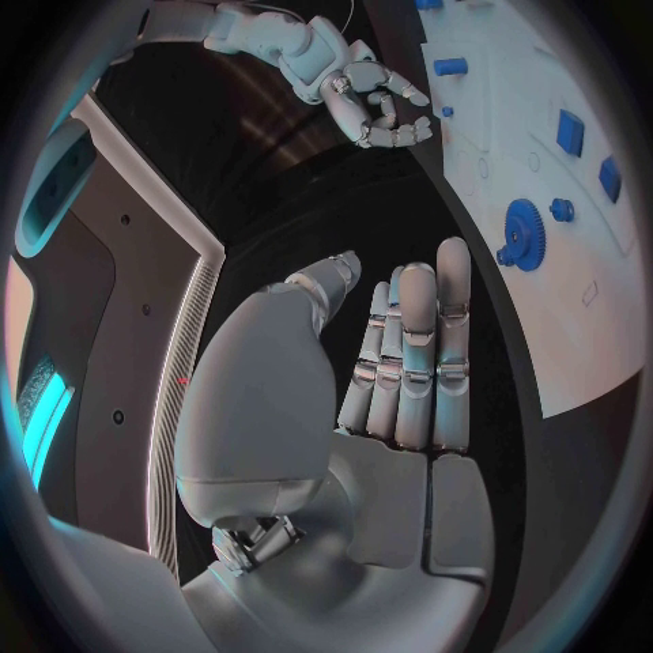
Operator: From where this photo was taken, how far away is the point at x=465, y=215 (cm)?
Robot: 27.3 centimeters
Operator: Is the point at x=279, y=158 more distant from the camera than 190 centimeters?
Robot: No
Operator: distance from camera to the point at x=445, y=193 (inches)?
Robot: 13.9 inches
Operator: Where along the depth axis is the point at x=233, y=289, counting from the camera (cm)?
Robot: 136.7 centimeters
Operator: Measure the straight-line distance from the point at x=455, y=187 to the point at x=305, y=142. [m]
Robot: 1.213 meters
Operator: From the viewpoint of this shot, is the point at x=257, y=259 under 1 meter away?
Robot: No
